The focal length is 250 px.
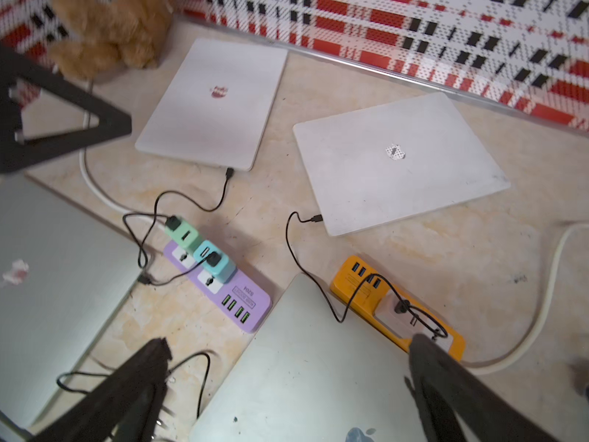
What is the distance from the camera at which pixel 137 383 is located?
8.0cm

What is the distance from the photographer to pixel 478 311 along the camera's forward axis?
1.105 ft

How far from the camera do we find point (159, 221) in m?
0.38

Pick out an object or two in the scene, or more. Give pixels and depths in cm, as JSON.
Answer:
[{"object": "purple power strip", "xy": [250, 302], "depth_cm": 30.5}, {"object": "green charger", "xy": [182, 232], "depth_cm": 29.0}]

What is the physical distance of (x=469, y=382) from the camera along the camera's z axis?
74 mm

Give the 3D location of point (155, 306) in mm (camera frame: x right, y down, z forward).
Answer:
(-190, 108, 330)

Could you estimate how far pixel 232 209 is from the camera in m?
0.39

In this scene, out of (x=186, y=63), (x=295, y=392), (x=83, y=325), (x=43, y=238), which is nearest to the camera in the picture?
(x=295, y=392)

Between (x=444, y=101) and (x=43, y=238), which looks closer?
(x=43, y=238)

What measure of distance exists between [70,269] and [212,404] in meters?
0.26

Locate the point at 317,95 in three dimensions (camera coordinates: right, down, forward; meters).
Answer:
(0.046, -0.236, 0.499)

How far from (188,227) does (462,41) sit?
0.58m

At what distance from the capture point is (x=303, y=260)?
360mm

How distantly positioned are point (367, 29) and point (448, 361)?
0.62m

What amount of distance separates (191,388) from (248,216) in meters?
0.22

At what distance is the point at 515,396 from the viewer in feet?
0.98

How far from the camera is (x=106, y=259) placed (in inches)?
13.42
